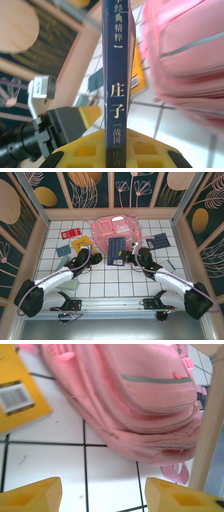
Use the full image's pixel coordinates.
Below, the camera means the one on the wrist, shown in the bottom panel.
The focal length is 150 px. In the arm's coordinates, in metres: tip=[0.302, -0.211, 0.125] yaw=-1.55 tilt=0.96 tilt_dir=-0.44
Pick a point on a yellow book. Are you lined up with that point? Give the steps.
Yellow book: pixel (6, 386)
Spot straight below the gripper: (53, 485)
Gap right in the picture ≈ -0.072 m
Gap up in the picture ≈ 0.109 m
Picture right, in the arm's axes = (cos(yaw), sin(yaw)) = (cos(-1.55), sin(-1.55)) = (0.021, -1.000)
Picture up, in the arm's axes = (-sin(yaw), cos(yaw)) = (1.000, 0.021)
Move = gap right · picture right + gap up · picture up = -0.072 · (0.021, -1.000) + 0.109 · (1.000, 0.021) = (0.107, 0.074) m
New position = tip + move = (0.302, -0.211) + (0.107, 0.074) = (0.409, -0.137) m
Distance to move = √(0.107² + 0.074²) = 0.130 m
Lined up (within 0.02 m)? 0.130 ≥ 0.02, so no
